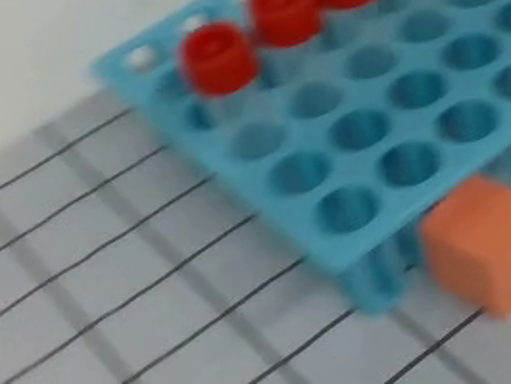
Q1. Along the image's horizontal, which way should someone push the red cap at (216, 52) to move it toward the orange block at (485, 235), right or left?
A1. right

Q2. Suppose a pointer is wrongly resting on the orange block at (485, 235) instead of the red cap at (216, 52). To fix it, should it slide right or left in the picture?
A2. left

Q3. In OpenGL-style texture coordinates with v = 0 at the bottom of the image, which has the smaller v, the orange block at (485, 235) or the red cap at (216, 52)?
A3. the orange block

